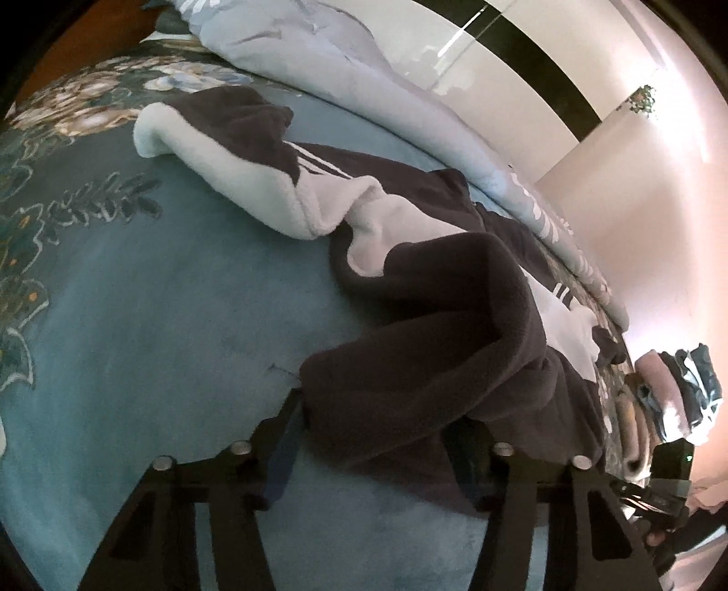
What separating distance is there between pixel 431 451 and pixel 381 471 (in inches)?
1.07

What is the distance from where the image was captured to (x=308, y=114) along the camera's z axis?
31.3 cm

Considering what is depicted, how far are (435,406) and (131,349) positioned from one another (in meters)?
0.128

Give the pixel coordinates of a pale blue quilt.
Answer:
[364,68]

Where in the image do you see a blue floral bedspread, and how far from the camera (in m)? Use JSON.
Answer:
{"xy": [159, 296], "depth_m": 0.109}

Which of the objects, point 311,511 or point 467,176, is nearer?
point 311,511

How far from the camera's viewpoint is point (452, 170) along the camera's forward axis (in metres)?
0.327

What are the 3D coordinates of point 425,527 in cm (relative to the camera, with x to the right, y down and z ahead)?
(3.1, 11.3, 11.8)

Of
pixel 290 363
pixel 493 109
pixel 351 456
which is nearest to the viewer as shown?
pixel 351 456

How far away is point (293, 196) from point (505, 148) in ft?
6.467

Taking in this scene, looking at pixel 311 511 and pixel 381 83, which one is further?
pixel 381 83

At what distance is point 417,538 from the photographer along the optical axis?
11.2 centimetres

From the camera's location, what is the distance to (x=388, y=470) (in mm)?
126

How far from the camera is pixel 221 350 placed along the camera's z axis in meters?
0.115

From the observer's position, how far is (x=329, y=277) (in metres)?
0.173

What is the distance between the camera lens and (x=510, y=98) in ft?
3.842

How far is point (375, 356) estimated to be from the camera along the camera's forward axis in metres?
0.119

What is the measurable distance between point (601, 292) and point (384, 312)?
0.957 metres

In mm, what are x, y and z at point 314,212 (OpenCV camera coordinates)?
(-28, -56, 137)
